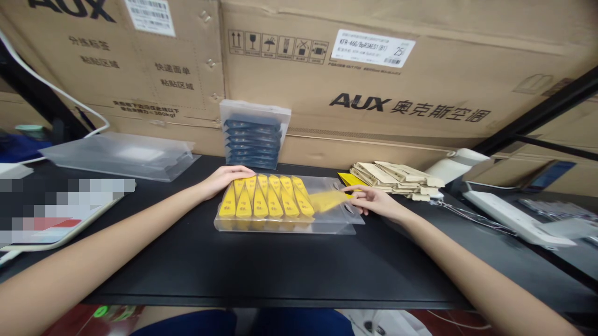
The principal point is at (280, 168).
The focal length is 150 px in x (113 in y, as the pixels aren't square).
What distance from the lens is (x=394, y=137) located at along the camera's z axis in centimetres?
40.4

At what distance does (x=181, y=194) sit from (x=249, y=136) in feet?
0.70

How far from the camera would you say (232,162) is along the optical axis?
424 millimetres

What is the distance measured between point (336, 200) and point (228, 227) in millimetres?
217

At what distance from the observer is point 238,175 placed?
298 mm

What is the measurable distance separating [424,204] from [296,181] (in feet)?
1.28

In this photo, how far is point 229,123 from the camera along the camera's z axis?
12.83 inches

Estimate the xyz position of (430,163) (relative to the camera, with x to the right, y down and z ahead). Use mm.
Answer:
(497, -24, 486)

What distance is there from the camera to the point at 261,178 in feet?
1.04

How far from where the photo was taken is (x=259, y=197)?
269 millimetres

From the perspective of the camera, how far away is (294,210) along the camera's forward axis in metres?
0.25

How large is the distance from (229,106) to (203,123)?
0.438 feet

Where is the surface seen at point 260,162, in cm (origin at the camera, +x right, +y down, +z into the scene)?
(-5.6, -2.3, 42.5)

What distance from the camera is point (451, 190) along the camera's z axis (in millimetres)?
488

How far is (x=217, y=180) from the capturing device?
0.28 meters

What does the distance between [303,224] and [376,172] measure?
309 millimetres

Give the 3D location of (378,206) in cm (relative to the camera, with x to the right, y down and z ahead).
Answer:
(20.1, 10.2, 29.9)
